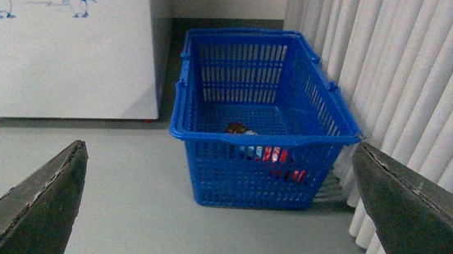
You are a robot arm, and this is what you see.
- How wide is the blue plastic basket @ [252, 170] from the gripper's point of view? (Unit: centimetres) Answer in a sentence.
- The real width of the blue plastic basket @ [252, 170] is roughly 33.7 centimetres.
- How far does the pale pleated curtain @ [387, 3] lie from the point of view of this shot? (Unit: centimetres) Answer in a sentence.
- Looking through the camera, the pale pleated curtain @ [387, 3] is about 53.2 centimetres away.
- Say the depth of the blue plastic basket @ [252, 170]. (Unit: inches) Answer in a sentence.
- The estimated depth of the blue plastic basket @ [252, 170] from the camera is 26.2 inches.
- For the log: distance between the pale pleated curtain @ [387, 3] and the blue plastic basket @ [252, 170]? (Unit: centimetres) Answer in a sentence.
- In the real scene, the pale pleated curtain @ [387, 3] and the blue plastic basket @ [252, 170] are separated by 39.2 centimetres, point to point.
